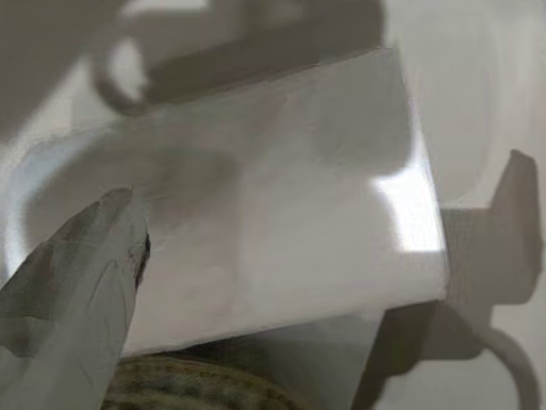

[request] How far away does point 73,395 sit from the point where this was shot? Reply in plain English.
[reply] 10.5 cm, roughly.
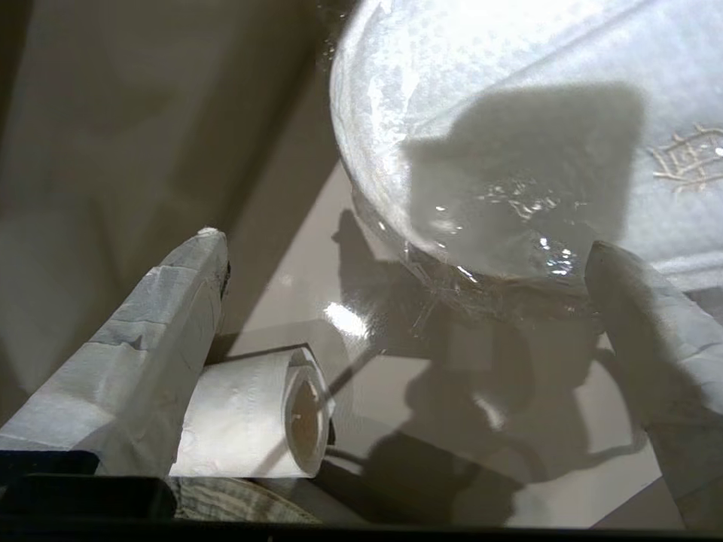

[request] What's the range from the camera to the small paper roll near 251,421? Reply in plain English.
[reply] Looks like 25.2 cm.
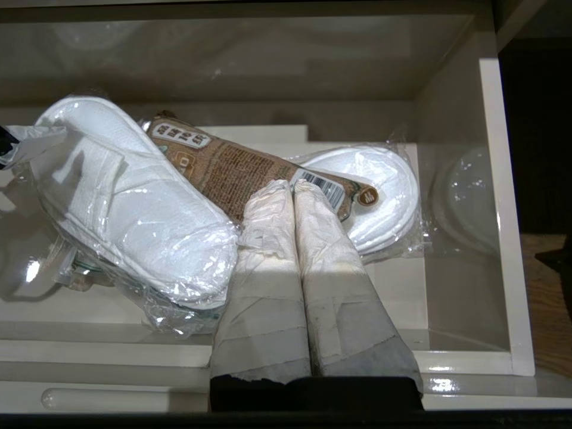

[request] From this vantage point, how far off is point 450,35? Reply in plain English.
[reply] It's 29.8 cm away.
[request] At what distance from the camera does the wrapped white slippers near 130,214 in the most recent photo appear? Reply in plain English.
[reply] The wrapped white slippers near 130,214 in the most recent photo sits about 30.0 cm away.
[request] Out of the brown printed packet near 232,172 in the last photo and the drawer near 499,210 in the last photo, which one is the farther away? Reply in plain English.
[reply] The brown printed packet, it's more distant.
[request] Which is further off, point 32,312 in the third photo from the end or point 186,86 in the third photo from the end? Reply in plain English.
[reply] Looks like point 186,86 in the third photo from the end.
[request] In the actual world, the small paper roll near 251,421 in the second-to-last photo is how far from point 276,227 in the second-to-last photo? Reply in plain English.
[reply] 10.4 cm or so.
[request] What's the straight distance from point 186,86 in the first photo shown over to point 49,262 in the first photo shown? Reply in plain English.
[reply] Around 10.0 cm.
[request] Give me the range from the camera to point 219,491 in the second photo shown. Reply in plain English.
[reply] Roughly 29.1 cm.
